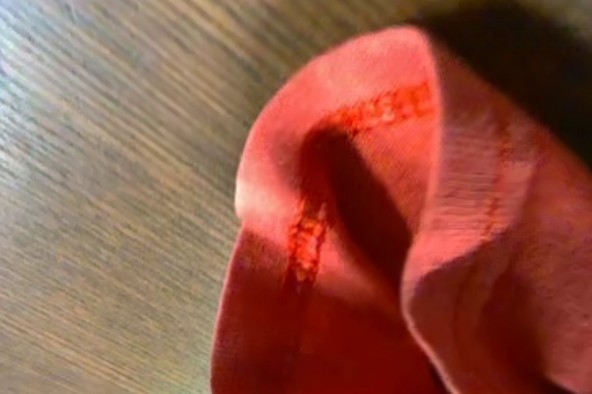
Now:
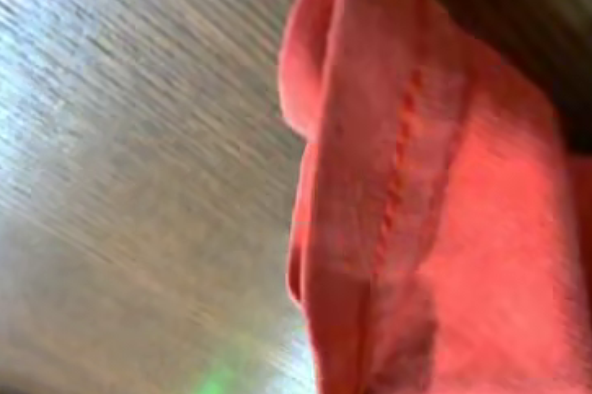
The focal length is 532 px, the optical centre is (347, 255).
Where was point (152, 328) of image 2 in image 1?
[72, 392]
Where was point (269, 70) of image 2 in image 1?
[155, 165]
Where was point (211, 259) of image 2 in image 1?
[122, 328]
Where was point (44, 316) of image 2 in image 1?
out of view
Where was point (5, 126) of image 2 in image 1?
out of view
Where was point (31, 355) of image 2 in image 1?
out of view
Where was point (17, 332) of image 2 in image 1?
out of view
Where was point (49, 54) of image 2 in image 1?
out of view
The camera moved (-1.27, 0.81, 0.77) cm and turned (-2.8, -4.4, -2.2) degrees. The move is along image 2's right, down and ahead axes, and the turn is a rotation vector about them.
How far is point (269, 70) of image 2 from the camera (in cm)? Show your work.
Match in image 1: (155, 165)
Lens distortion: small
Corrected for the turn = (155, 165) rotated by (2.8, 4.4, 2.2) degrees = (202, 134)
Parallax in x = 202 - 269 = -67 px
Pixels from centre = 202 - 347 = -145 px
Depth = (focal length * move right - pixels from centre * move ahead) / parallax = (532 * (-1.27) - (-145) * 0.77) / (-67) = (-675.64 - (-111.65)) / (-67) = -563.99 / (-67) = 8.4 cm
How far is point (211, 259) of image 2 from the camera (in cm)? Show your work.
Match in image 1: (122, 328)
Lens distortion: small
Corrected for the turn = (122, 328) rotated by (2.8, 4.4, 2.2) degrees = (168, 292)
Parallax in x = 168 - 211 = -43 px
Pixels from centre = 168 - 347 = -179 px
Depth = (focal length * move right - pixels from centre * move ahead) / parallax = (532 * (-1.27) - (-179) * 0.77) / (-43) = (-675.64 - (-137.83)) / (-43) = -537.81 / (-43) = 12.5 cm
